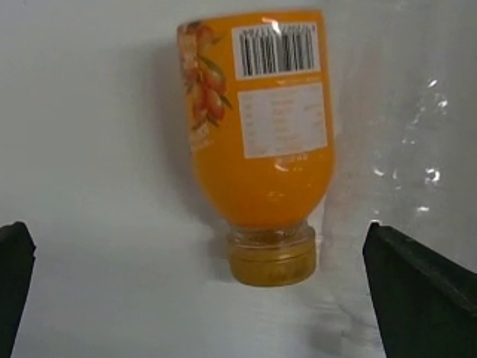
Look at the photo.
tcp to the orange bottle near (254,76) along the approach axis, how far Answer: 3.4 inches forward.
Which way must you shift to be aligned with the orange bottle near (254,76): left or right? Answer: right
